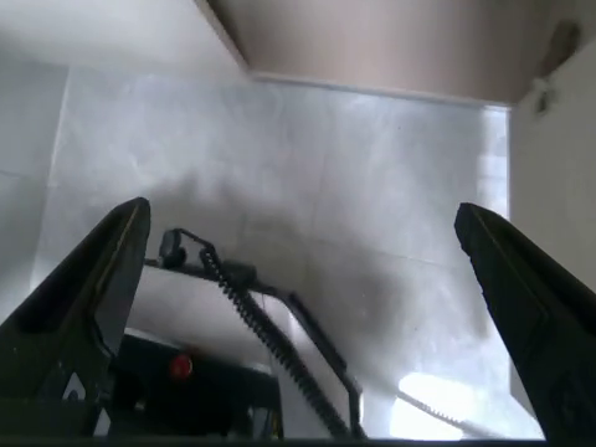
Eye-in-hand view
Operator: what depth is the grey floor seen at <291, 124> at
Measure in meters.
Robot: 0.736 m
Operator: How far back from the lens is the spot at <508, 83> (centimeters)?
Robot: 57.4 cm
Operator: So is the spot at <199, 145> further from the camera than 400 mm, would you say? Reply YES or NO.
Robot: YES
